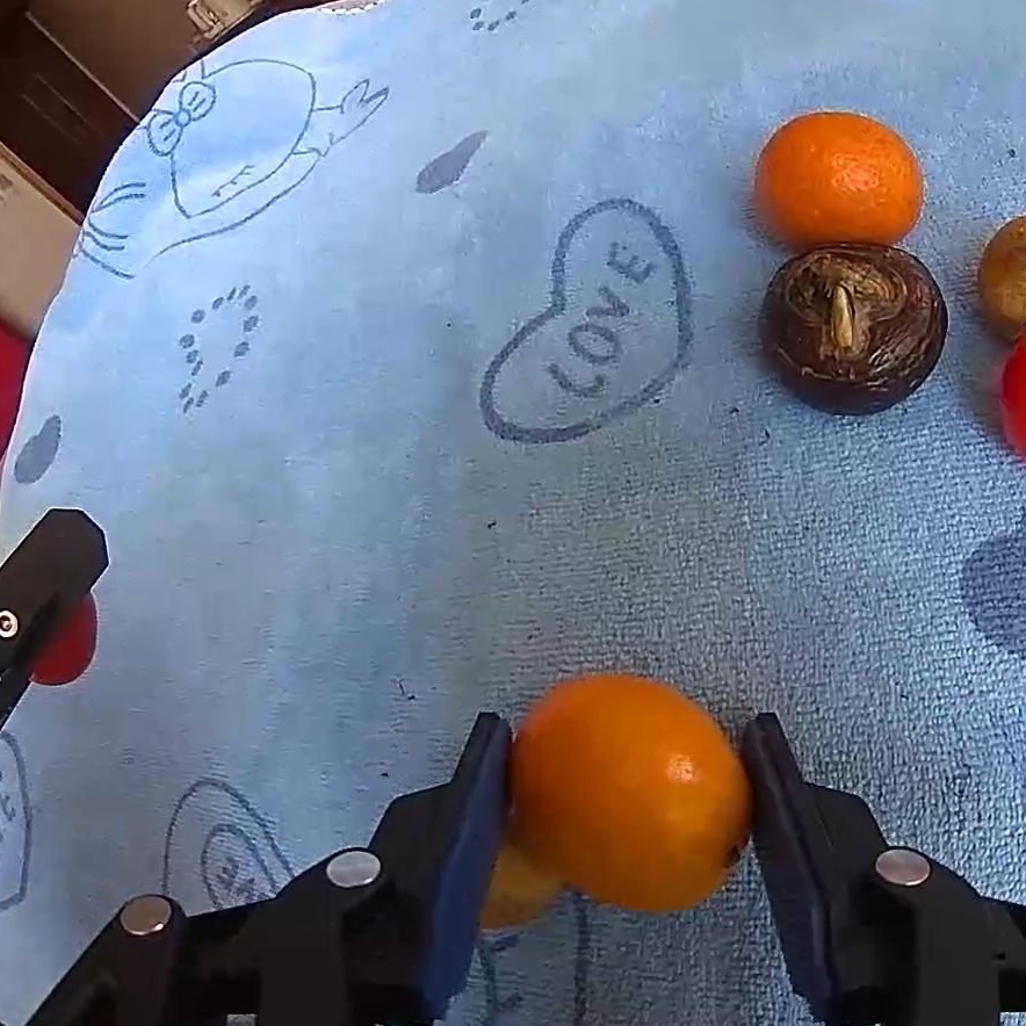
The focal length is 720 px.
How much jaw opening does the orange at pixel (631,799) require, in centimetres?
3.7 cm
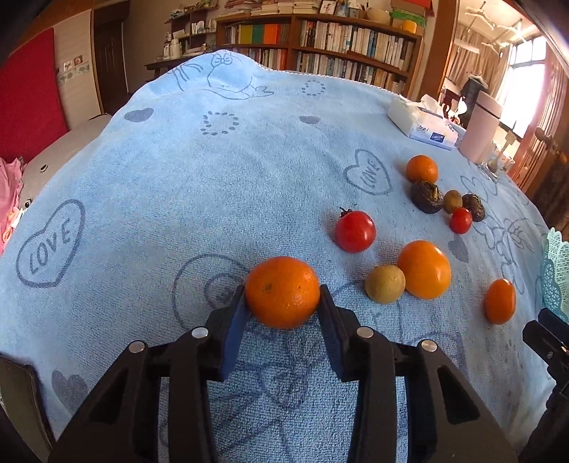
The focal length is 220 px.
How much jaw opening does the large glossy orange fruit at pixel (283,286) require, in centimetres?
3.7 cm
